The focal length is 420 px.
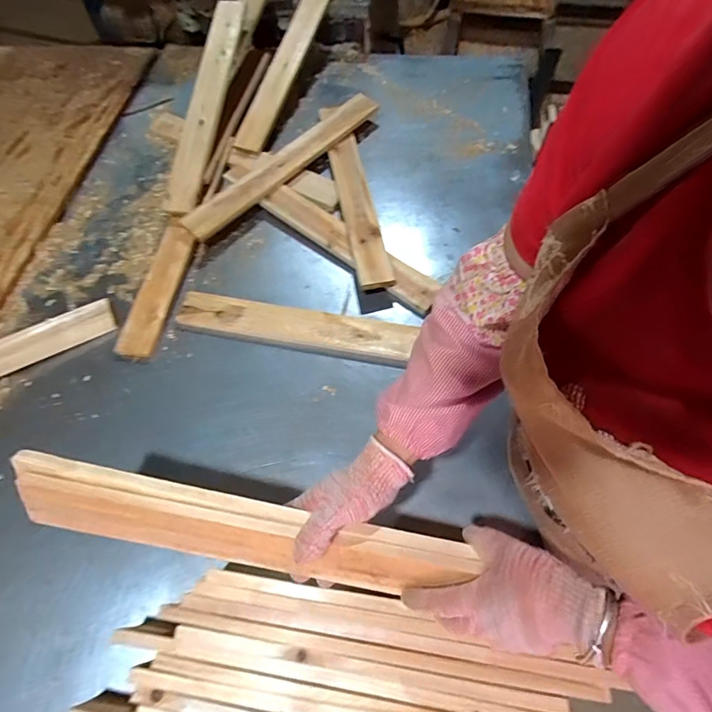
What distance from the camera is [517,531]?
1.798 feet

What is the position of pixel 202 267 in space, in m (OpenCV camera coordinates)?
(-0.281, -0.161, 0.777)

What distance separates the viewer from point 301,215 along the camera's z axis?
31.15 inches

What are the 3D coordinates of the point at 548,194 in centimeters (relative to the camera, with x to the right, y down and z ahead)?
(13.2, -11.1, 29.3)

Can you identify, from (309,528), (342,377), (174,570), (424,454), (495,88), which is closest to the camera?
(309,528)

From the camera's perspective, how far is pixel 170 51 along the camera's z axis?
106.8cm

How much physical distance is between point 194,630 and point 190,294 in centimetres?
49.4

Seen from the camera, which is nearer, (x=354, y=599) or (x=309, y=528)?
(x=309, y=528)

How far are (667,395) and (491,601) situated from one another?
0.873 feet

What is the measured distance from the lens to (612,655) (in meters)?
0.334

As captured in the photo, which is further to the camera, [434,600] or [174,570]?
[174,570]

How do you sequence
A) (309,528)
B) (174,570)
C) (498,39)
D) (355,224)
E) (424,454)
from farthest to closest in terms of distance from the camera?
1. (498,39)
2. (355,224)
3. (174,570)
4. (424,454)
5. (309,528)

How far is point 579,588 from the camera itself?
0.359 metres

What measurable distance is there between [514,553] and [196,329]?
0.569 m

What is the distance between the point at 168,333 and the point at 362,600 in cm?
50.7

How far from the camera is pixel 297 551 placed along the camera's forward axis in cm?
38.8

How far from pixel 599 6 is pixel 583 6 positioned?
10.7cm

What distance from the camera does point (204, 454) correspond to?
62.3 centimetres

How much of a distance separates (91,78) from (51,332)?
70.7 cm

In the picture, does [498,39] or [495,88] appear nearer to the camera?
[495,88]

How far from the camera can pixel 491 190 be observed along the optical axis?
80.3 centimetres

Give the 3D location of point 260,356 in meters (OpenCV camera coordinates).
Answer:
(-0.154, 0.001, 0.689)

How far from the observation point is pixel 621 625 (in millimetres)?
333
